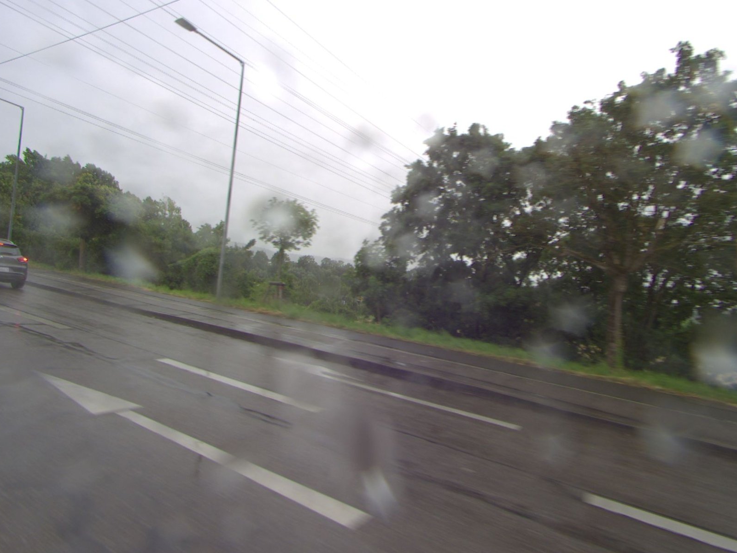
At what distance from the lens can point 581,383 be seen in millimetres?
8886

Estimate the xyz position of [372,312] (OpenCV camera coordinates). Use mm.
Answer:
(159, 1357, 17986)

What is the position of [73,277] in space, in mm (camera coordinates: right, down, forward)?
(-13263, 50, 20775)

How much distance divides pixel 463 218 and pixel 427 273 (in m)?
3.03

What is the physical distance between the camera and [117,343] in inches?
312

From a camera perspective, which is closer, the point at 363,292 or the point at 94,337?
the point at 94,337

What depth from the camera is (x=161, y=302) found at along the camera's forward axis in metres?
15.0

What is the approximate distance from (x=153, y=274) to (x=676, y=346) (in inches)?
893

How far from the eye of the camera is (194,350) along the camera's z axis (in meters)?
8.25

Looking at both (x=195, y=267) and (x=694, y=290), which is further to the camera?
(x=195, y=267)

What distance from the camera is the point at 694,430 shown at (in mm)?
6350

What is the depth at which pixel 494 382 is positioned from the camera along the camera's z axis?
8.07m

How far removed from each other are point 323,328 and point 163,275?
14.6 meters

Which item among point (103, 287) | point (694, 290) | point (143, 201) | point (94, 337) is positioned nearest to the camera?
point (94, 337)

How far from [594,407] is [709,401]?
3080 millimetres

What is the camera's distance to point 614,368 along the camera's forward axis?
31.9ft

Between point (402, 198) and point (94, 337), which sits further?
point (402, 198)

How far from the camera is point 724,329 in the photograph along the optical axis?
1162 centimetres

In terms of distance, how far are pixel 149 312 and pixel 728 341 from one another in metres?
15.6

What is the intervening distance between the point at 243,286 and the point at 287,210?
8886 mm

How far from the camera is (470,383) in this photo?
7.79 meters

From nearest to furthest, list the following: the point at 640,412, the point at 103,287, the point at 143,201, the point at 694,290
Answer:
the point at 640,412
the point at 694,290
the point at 103,287
the point at 143,201

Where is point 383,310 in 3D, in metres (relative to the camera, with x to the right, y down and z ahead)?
(0.59, 1.20, 16.78)
